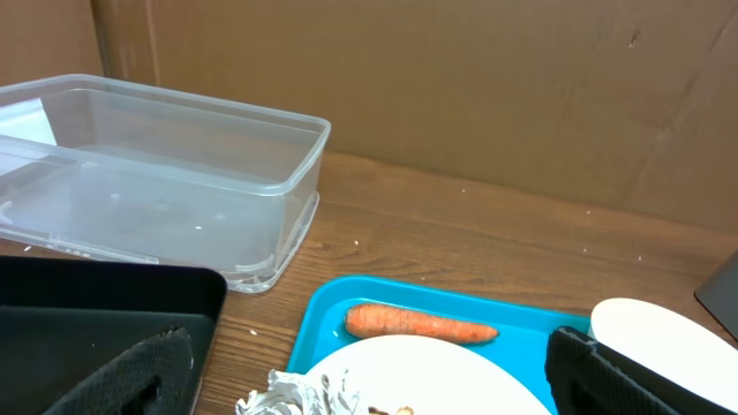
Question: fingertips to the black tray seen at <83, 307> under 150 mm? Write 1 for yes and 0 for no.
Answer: 0

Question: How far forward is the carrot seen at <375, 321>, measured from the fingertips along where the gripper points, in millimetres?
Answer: About 148 mm

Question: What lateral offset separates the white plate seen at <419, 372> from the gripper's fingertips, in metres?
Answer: 0.036 m right

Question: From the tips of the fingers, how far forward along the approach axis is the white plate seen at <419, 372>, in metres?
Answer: About 0.120 m

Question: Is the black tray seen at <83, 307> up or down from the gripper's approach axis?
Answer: Down

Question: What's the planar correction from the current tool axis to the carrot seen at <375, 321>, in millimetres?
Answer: 4 mm right and 130 mm down

